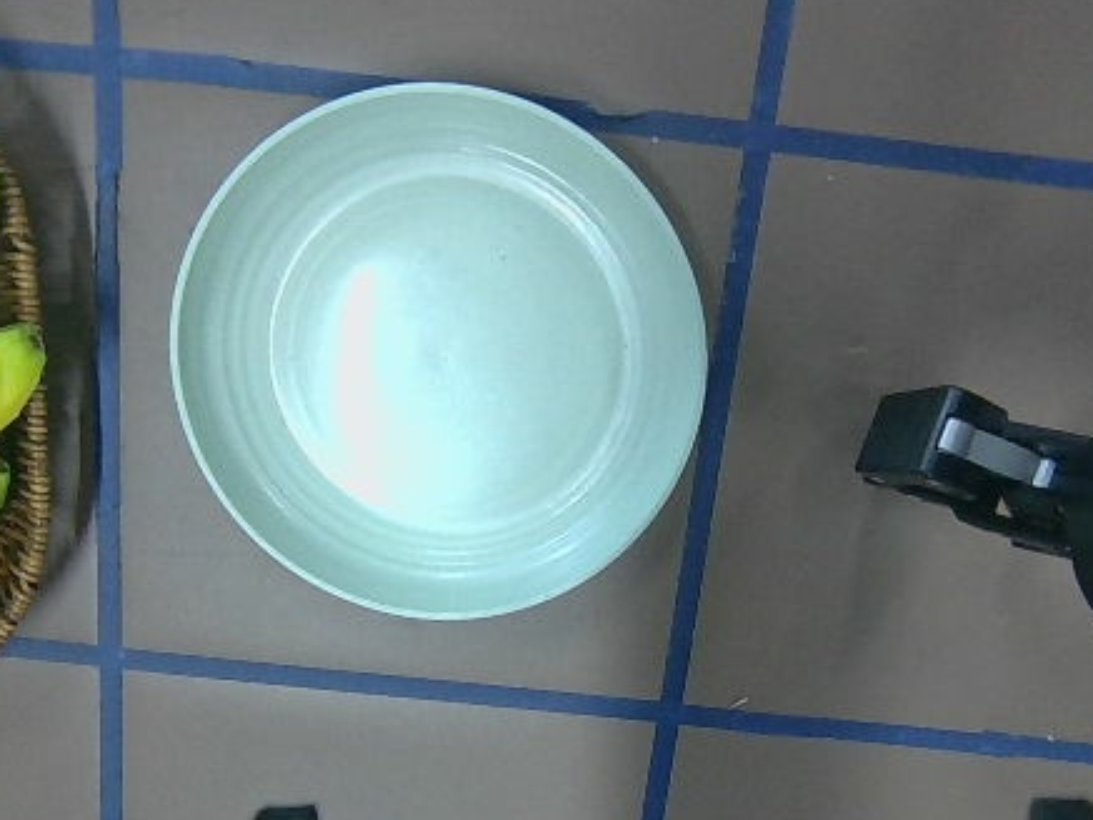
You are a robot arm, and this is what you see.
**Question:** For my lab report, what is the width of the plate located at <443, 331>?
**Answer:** 7.7 inches.

